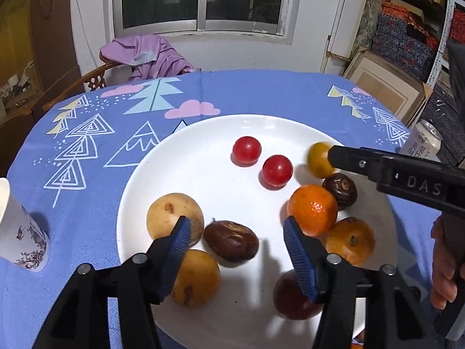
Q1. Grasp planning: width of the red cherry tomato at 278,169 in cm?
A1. 3.0cm.

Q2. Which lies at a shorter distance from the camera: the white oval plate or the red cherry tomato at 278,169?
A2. The white oval plate.

